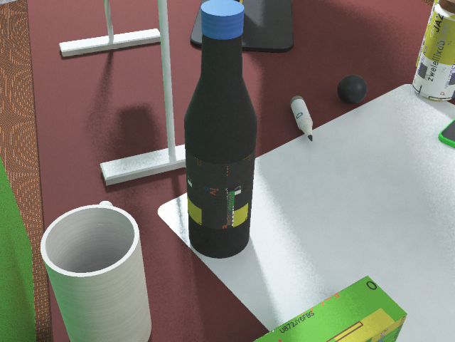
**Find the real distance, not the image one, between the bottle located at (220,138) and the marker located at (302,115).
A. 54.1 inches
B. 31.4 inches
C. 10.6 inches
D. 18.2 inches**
C

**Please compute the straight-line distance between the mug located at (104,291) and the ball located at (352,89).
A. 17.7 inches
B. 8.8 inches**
A

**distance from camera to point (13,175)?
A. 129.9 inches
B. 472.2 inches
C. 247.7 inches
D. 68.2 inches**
D

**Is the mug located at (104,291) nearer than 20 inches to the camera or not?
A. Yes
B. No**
A

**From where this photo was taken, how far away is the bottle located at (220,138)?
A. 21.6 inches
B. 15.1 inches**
B

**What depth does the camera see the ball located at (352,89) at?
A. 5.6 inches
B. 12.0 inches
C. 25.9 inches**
C

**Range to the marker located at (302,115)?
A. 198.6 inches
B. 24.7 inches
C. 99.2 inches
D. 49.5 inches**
B

